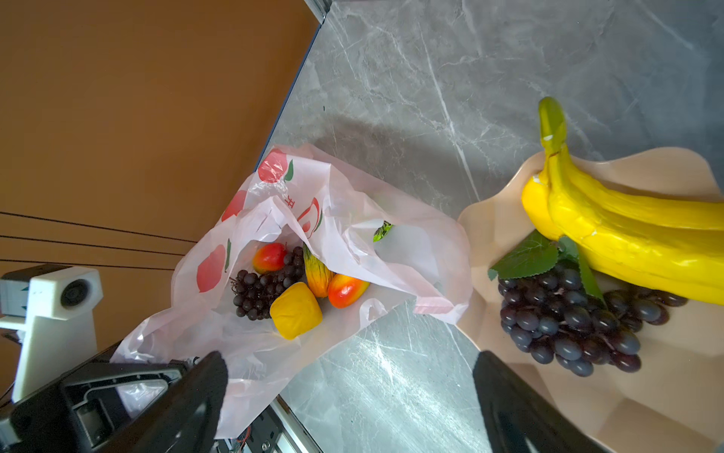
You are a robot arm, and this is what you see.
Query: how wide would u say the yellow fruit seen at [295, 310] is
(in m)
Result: I'd put it at 0.068 m.
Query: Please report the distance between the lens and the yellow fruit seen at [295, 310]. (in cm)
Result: It's roughly 38.3 cm from the lens.
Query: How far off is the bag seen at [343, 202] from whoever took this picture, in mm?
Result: Looks like 264 mm.
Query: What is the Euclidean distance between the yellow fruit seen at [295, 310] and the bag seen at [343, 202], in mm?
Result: Straight line: 202 mm.
